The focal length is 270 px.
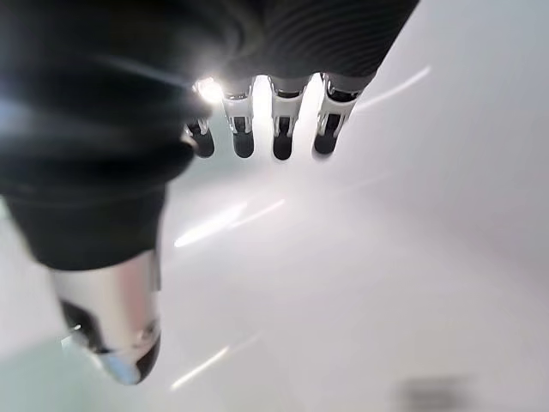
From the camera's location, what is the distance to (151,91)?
0.07 m

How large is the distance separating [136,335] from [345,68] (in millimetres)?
205

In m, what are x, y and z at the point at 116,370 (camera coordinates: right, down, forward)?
(-0.114, 0.118, 0.212)

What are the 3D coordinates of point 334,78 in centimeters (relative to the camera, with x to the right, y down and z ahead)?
(2.6, -5.1, 9.9)

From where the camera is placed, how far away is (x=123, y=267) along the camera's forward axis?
0.11 metres

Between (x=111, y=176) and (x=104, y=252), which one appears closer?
(x=111, y=176)

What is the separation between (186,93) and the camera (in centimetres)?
6.6

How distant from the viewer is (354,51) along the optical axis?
0.08 m

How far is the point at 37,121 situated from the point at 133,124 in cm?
4.3

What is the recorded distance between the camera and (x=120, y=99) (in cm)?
6.3

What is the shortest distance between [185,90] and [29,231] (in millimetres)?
69

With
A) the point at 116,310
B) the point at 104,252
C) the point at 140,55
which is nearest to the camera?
the point at 140,55

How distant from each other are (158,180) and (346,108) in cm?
11.8

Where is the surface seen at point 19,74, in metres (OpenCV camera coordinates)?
(-0.069, -0.041, 0.076)

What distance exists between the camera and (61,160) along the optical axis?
6.5cm

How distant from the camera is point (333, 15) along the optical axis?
0.06 m

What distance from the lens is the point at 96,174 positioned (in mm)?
66

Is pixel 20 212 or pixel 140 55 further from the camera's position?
pixel 20 212

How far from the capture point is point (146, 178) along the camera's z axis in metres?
0.07

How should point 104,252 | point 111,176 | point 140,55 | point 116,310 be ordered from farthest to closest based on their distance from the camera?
point 116,310 → point 104,252 → point 111,176 → point 140,55
